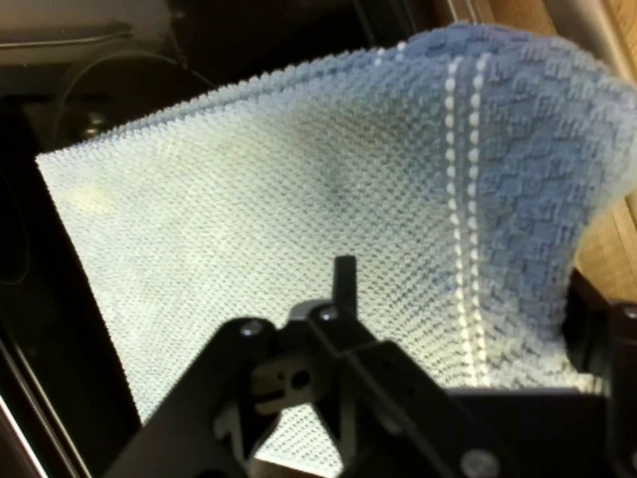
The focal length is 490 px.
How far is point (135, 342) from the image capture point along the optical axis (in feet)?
1.160

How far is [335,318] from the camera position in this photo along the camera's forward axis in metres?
0.123

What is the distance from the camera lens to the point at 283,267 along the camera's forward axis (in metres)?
0.244

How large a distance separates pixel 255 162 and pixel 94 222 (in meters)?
0.148

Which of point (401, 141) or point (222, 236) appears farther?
point (222, 236)

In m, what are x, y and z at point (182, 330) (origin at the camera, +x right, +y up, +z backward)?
(-0.085, -0.058, -0.317)

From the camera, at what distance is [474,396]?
9.6cm

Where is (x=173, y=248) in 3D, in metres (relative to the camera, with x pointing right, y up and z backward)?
(-0.083, -0.006, -0.290)

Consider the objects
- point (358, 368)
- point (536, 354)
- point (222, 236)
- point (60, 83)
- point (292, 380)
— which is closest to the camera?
point (358, 368)

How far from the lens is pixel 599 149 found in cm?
15.3

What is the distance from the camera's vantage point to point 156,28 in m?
0.261

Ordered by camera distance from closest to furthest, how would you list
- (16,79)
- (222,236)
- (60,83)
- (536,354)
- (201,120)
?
1. (536,354)
2. (201,120)
3. (222,236)
4. (60,83)
5. (16,79)

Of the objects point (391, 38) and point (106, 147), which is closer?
point (391, 38)

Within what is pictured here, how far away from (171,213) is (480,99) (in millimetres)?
182

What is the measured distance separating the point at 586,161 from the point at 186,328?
24.6cm

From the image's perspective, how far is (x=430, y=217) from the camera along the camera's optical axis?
18.8 centimetres

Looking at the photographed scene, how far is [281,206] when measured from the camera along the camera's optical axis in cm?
23.0

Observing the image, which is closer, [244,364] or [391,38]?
[244,364]

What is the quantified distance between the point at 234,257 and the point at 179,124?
0.072 metres

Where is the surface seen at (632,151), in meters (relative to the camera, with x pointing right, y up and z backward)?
(0.103, 0.029, -0.152)

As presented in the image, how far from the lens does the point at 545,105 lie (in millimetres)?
158

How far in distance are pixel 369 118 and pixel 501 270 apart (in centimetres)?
7.7

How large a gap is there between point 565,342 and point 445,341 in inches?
2.32
